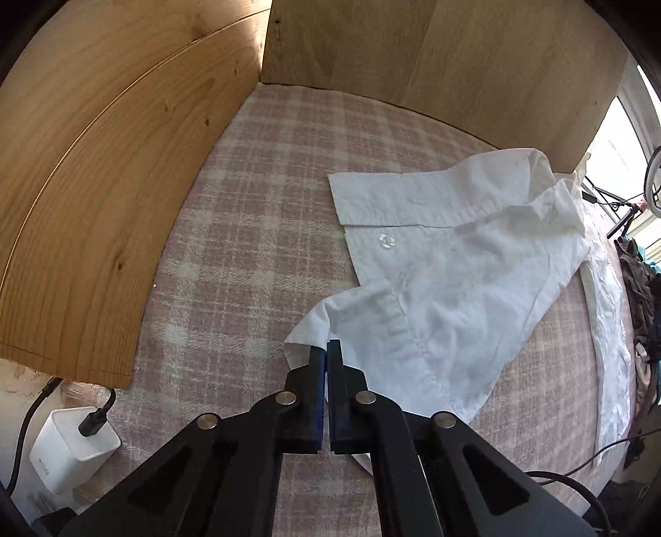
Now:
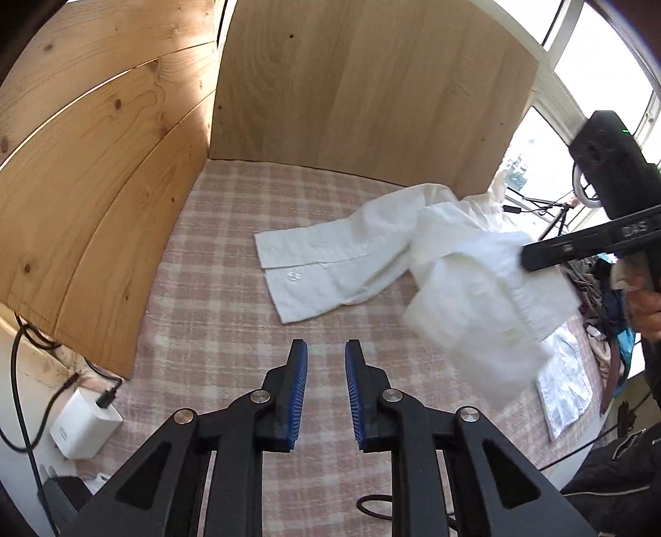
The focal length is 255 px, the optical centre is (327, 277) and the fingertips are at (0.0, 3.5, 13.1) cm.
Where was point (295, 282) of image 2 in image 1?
[389, 251]
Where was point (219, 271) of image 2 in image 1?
[272, 224]
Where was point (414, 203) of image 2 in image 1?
[520, 170]
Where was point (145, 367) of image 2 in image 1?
[150, 374]
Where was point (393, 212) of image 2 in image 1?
[499, 175]
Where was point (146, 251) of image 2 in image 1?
[161, 189]
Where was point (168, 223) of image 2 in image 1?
[198, 153]
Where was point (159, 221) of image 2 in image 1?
[184, 148]
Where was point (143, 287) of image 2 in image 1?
[150, 245]
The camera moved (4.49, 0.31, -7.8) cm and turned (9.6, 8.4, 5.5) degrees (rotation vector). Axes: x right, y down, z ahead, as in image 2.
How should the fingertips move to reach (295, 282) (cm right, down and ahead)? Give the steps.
Match in image 1: (389, 251)
Lens distortion: small
With the camera's turn undone = (389, 251) rotated by (-9.6, -8.4, -5.5) degrees = (350, 290)
Shift in x = 350 - 295 = 55 px
Pixels from centre = 350 - 327 = 23 px
Depth = (focal length * move right - pixels from centre * move ahead) / shift = (255 * 4.49 - 23 * (-7.8)) / 55 = (1144.95 - (-179.4)) / 55 = 1324.35 / 55 = 24.1 cm
Right of the camera = (x - centre x) * depth / focal length = (295 - 327) * 24.1 / 255 = -3.0 cm
Down from the camera = (y - centre y) * depth / focal length = (282 - 277) * 24.1 / 255 = 0.5 cm
Offset = (right, down, depth) - fingertips = (-3.0, 0.5, 24.1) - (0.0, 3.5, 13.1) = (-3.0, -3.0, 11.0) cm
Between the fingers? no
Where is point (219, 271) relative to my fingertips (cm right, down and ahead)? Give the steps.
Match in image 1: (272, 224)
Lens distortion: too large to triangulate
Depth by eye: about 22.4 cm
Right of the camera: about -10.1 cm
Down from the camera: about -0.6 cm
Offset = (right, down, depth) - fingertips = (-10.1, -0.6, 22.4) - (0.0, 3.5, 13.1) = (-10.1, -4.1, 9.3) cm
Between the fingers? no
